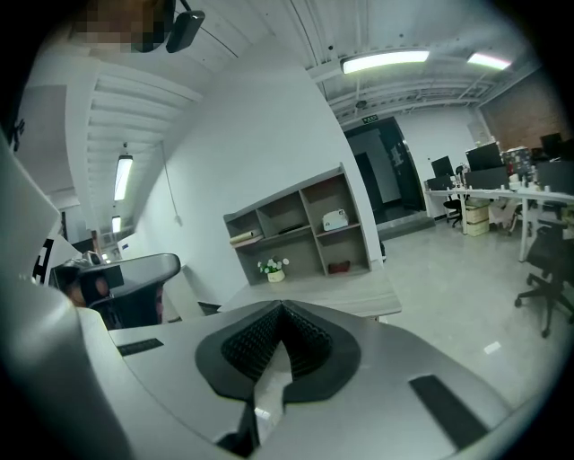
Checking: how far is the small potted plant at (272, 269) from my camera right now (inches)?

About 36.2 inches.

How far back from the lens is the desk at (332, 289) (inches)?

About 25.0 inches.

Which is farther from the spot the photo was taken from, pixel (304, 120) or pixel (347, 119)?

Pixel (347, 119).

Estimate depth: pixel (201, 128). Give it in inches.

About 40.0 inches.

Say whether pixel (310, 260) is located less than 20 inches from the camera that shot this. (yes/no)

No.

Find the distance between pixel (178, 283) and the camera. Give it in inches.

About 49.8 inches.

